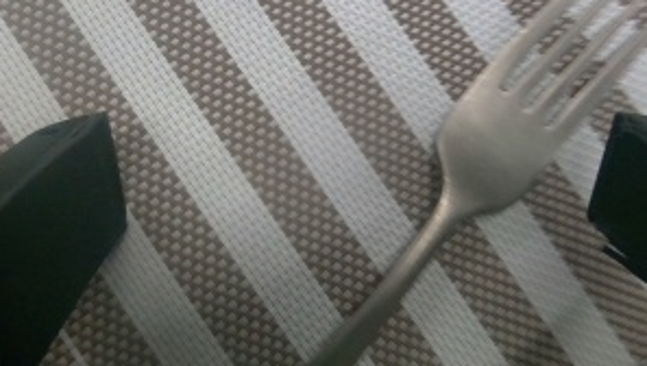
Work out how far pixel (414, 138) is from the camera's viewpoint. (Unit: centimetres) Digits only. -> 10.2
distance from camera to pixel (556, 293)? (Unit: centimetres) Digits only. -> 10.1
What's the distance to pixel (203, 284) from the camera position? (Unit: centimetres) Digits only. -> 9.5
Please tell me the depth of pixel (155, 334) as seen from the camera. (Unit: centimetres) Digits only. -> 9.3
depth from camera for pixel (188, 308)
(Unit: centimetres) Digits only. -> 9.4
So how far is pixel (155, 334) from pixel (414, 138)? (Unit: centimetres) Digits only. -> 6.6
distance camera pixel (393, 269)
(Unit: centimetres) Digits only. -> 9.8
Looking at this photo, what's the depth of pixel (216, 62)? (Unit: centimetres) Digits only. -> 9.9
